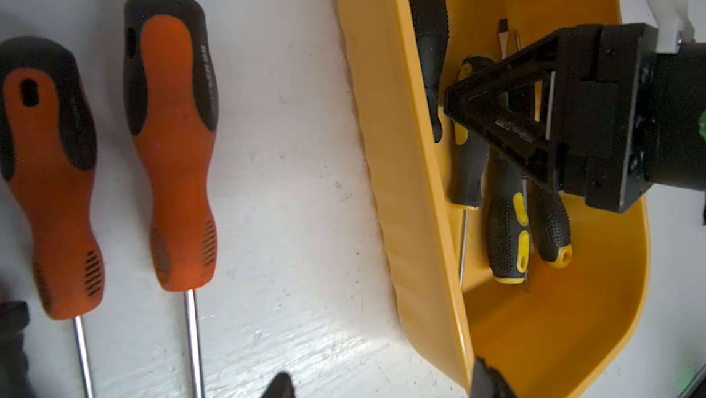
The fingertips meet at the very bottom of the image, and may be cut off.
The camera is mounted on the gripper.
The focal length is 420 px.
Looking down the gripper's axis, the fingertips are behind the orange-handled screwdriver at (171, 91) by 3 inches.
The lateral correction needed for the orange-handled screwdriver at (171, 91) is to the left.
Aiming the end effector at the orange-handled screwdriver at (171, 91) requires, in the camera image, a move up.
